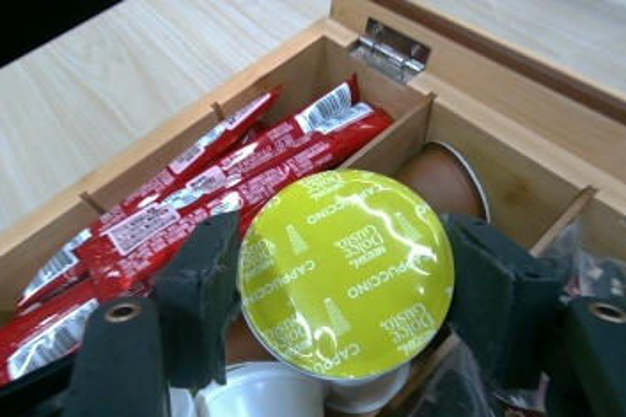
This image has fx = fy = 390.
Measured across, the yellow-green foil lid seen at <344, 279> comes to 4.9 centimeters.
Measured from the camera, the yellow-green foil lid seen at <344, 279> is 8.8 centimeters away.
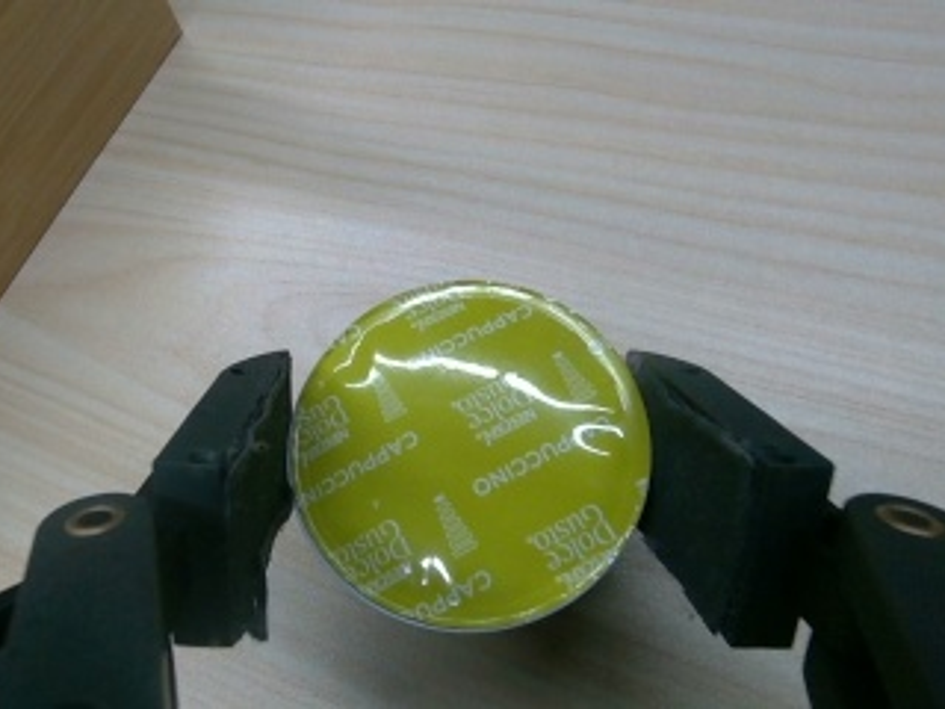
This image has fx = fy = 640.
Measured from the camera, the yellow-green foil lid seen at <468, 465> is 7.8 centimeters away.
